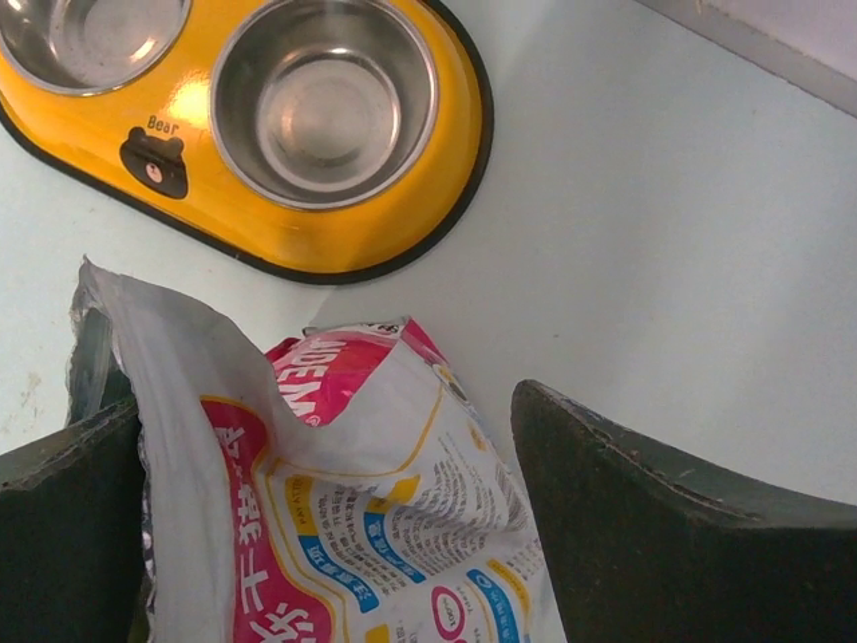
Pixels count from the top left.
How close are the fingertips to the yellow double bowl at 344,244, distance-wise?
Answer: 22.2 centimetres.
